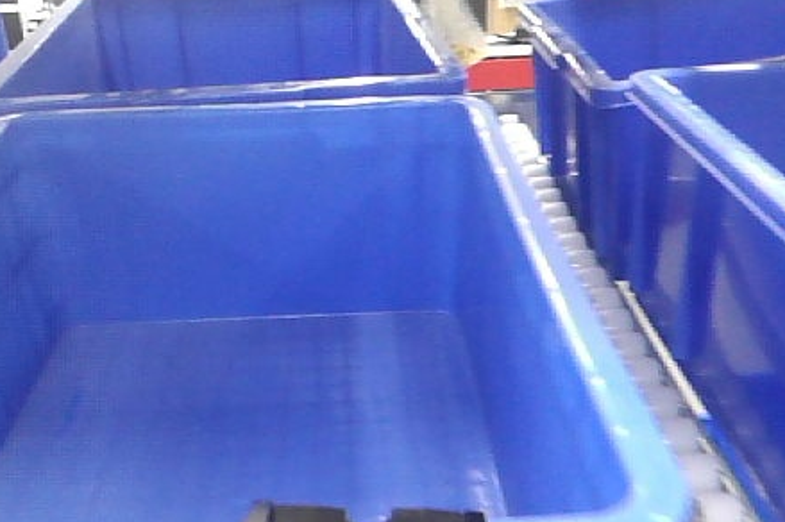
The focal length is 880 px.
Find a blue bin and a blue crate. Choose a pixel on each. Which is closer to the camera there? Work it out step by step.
Blue bin: pixel (142, 45), depth ≈ 103.2 cm
Blue crate: pixel (131, 324), depth ≈ 64.5 cm
Compare the depths: 64.5 < 103.2
Closer to the camera: blue crate
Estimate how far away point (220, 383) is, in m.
0.582
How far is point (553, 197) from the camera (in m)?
0.864
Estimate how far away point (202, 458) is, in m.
0.518
